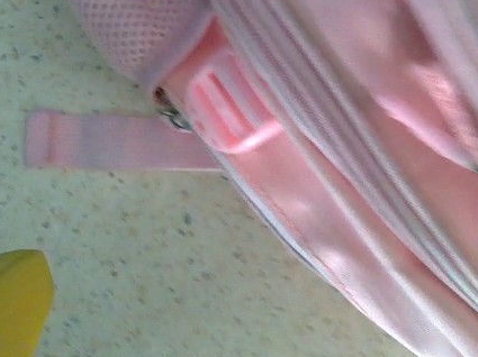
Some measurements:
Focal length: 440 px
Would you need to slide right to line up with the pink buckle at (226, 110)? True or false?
False
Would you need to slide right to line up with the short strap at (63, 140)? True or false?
False
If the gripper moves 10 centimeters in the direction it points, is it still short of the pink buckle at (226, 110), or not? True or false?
False
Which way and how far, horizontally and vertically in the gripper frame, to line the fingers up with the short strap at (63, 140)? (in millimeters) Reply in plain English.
In the gripper frame, pointing the fingers straight at the short strap at (63, 140) calls for a shift of 95 millimeters left and 30 millimeters down.
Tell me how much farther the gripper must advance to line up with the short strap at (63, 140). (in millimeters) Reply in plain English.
The forward offset of the short strap at (63, 140) from the gripper's fingertips along the tool axis is 109 millimeters.
